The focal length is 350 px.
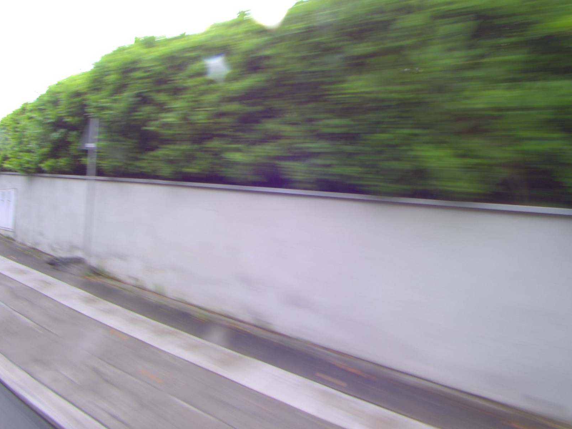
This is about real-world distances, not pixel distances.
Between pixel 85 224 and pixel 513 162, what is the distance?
7000 mm

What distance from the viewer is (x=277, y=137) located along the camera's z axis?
4384mm

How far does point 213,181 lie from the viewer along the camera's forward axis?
581 cm

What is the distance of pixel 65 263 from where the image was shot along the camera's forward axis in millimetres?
6392

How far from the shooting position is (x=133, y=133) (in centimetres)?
564

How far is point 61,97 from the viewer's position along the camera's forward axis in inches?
254

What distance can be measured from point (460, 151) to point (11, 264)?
763 centimetres

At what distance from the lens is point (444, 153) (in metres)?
3.41

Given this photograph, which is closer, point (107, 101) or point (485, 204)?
point (485, 204)

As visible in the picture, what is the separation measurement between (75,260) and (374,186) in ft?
19.0

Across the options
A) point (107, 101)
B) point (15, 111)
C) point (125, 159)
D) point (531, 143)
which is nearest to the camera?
point (531, 143)

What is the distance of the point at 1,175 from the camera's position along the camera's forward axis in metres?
10.3

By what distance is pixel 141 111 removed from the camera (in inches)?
211

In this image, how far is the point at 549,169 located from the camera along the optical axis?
11.1 feet

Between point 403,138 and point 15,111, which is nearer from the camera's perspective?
point 403,138

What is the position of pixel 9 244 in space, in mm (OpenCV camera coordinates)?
(-6804, 711, 8680)

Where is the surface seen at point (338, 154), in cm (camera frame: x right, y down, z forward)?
(56, -62, 383)

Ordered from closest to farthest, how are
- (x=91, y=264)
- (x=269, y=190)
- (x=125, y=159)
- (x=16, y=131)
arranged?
(x=269, y=190), (x=125, y=159), (x=91, y=264), (x=16, y=131)

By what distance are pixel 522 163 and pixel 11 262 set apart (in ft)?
26.9

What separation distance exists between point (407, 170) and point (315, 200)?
3.51 ft

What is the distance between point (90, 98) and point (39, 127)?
218 centimetres

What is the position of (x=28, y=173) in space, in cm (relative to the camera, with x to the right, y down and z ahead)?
(-623, -95, 857)

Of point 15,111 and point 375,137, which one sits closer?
point 375,137
